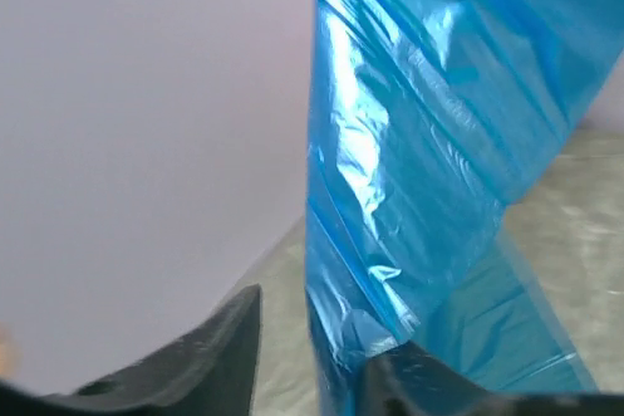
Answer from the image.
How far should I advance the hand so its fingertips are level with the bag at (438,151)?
0.3 in
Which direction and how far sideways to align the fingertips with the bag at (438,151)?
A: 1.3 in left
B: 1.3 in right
B
